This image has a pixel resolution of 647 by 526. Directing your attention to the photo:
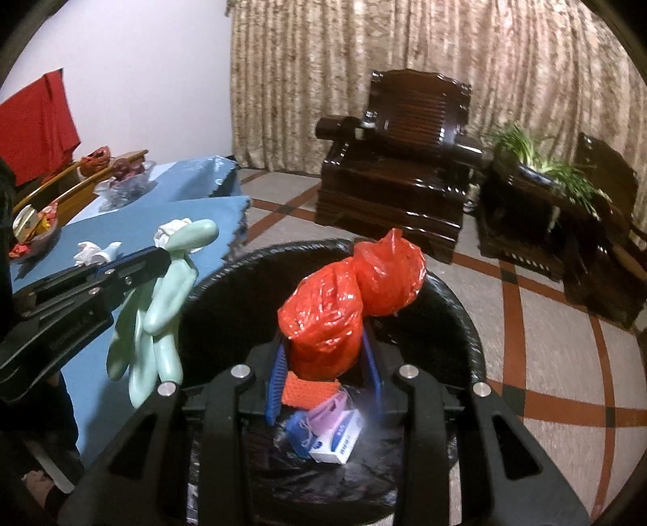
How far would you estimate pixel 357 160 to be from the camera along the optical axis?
4.334 ft

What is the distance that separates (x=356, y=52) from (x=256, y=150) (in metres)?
1.384

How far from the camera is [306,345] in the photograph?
9.6cm

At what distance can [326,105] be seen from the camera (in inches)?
69.88

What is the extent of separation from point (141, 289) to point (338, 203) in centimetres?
123.7

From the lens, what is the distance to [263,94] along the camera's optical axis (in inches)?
74.54

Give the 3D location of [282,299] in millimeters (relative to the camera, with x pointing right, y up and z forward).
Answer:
(-62, -52, 363)

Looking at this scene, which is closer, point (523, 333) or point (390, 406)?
point (390, 406)

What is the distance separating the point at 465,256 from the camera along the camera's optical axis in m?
1.197

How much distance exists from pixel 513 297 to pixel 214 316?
4.066 feet

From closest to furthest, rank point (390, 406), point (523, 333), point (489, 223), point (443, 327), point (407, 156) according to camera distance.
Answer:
point (390, 406)
point (443, 327)
point (523, 333)
point (489, 223)
point (407, 156)

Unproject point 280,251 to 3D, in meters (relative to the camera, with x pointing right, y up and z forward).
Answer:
(-0.061, 0.018, 0.335)

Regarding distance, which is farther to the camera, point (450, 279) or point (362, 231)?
point (362, 231)

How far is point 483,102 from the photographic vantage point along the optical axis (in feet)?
3.826

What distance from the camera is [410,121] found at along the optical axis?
137.0 cm

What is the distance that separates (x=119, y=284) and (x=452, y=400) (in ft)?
0.519

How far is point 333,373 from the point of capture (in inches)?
3.96

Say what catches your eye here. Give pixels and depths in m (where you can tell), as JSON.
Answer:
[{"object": "pink packet", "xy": [332, 409]}, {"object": "small white box", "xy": [340, 441]}, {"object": "glove", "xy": [162, 308], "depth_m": 0.119}, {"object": "crumpled red plastic bag", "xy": [344, 300], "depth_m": 0.104}]
